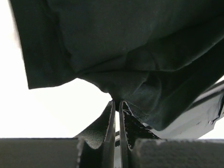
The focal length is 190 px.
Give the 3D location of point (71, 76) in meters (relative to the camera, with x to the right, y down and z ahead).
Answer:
(-0.040, -0.007, 0.184)

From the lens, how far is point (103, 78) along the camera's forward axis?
0.573 ft

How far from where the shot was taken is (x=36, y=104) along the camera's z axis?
21.8cm

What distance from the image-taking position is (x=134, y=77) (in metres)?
0.181

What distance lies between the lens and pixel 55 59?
0.174m

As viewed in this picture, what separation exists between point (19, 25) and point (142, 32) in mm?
109

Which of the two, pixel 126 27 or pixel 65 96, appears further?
pixel 65 96

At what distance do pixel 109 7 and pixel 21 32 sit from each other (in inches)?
3.06

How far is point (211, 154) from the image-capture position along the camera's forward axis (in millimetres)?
31

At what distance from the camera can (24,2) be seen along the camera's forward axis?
148 mm

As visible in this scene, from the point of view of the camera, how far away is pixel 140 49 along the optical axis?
19.6 cm

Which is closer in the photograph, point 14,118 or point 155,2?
point 155,2

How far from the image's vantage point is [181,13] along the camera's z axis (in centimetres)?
19.9

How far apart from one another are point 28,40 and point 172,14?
0.144 metres

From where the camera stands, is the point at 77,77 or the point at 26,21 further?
the point at 77,77

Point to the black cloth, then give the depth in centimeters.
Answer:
[132,37], 17.9 centimeters

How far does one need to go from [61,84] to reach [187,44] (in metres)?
0.143

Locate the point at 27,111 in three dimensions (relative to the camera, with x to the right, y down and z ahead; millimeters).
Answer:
(-98, 32, 219)
